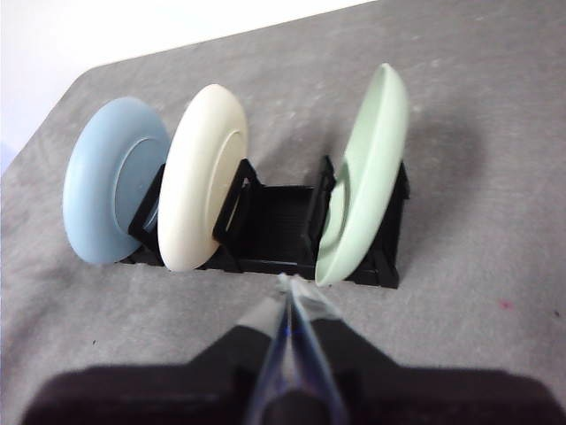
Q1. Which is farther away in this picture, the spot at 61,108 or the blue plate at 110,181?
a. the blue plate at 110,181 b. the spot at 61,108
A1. b.

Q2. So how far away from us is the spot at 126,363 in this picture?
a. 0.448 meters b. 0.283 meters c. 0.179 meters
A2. a.

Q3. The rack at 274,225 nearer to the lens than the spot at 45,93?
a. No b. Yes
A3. b.

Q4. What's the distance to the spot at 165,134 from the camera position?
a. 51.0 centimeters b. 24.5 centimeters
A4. a.

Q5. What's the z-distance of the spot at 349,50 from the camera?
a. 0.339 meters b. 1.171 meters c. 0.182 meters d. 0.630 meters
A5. d.

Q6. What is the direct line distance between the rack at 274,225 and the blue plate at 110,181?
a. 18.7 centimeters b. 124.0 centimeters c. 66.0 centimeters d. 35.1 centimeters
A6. a.

